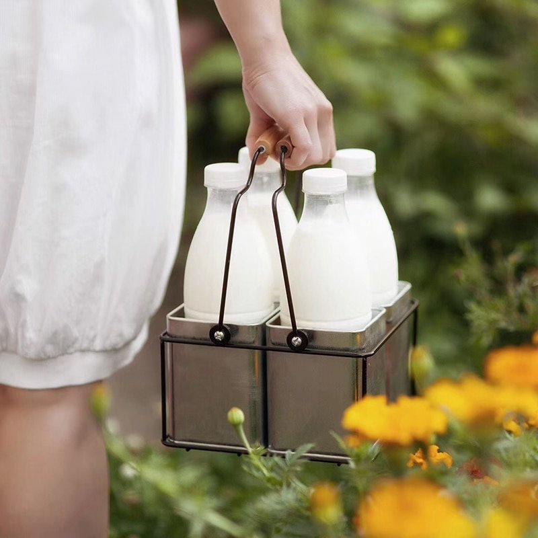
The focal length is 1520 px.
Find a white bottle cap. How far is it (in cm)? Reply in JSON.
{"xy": [355, 161], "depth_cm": 144.6}
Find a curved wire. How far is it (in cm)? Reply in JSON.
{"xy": [280, 240], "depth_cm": 129.8}
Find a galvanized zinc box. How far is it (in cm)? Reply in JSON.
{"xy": [212, 384], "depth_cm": 136.1}
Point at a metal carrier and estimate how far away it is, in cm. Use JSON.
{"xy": [279, 369], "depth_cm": 133.9}
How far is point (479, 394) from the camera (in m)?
0.967
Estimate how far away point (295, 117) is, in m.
1.375
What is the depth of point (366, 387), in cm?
132.8
